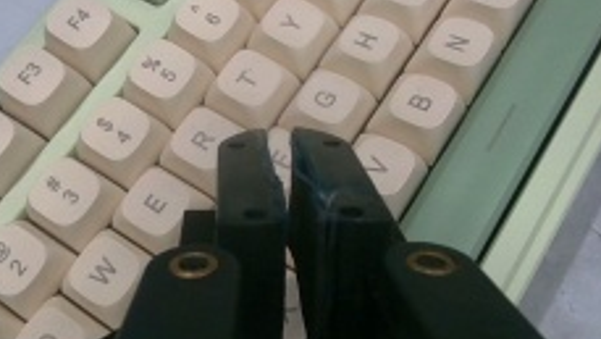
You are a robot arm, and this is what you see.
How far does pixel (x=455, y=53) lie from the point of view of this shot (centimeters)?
Roughly 14.0 cm
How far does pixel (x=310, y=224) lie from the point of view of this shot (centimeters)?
Roughly 8.9 cm
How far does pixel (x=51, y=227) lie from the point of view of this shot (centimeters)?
Roughly 12.4 cm
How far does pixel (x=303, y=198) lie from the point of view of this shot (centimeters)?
Roughly 9.5 cm
